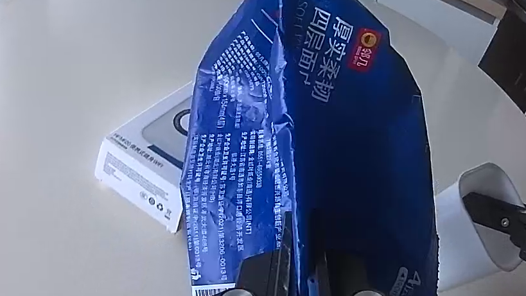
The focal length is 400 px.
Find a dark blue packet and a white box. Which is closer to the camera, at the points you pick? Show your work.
Dark blue packet: at (307, 112), depth: about 11.8 cm
White box: at (139, 164), depth: about 22.9 cm
Depths: 11.8 < 22.9
Answer: dark blue packet
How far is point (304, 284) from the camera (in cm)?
9.3
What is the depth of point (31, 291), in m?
0.173
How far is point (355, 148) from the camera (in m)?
0.122
